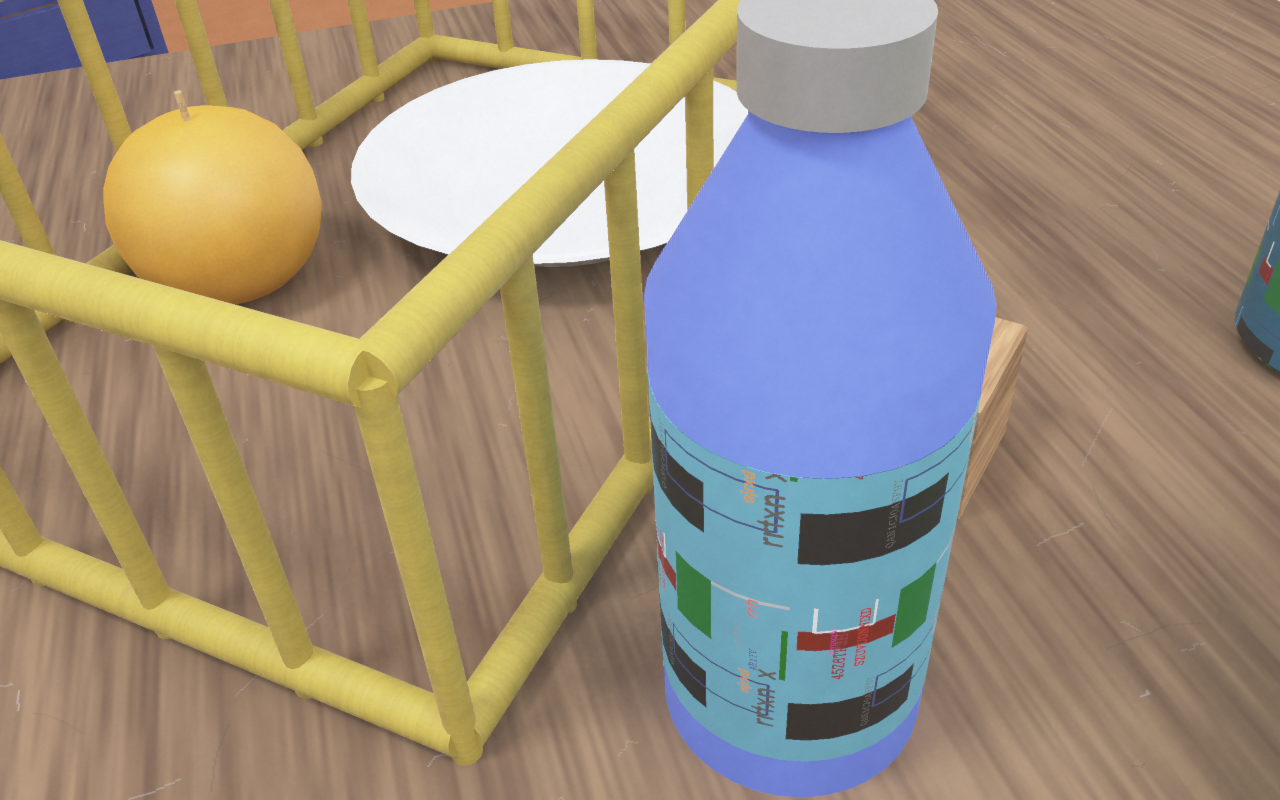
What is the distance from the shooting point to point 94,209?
18.81 inches

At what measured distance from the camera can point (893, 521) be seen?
7.86 inches

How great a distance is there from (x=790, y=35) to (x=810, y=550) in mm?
90

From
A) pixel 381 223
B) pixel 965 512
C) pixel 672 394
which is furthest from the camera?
pixel 381 223

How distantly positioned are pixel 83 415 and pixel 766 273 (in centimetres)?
16.6

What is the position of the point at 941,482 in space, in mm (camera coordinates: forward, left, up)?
(201, -54, -15)

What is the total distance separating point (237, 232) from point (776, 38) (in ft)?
0.87

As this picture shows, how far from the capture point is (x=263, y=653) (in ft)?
0.91

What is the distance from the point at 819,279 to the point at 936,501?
54mm

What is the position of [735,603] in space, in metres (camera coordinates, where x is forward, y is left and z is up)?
(0.217, -0.019, -0.040)

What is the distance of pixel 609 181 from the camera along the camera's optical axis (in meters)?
0.27

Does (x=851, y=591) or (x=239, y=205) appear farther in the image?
(x=239, y=205)

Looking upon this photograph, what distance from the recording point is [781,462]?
0.19 meters

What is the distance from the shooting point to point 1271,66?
0.53 metres

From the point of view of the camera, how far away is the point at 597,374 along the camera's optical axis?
1.234 ft

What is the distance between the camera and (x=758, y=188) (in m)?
0.18

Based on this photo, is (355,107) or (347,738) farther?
(355,107)
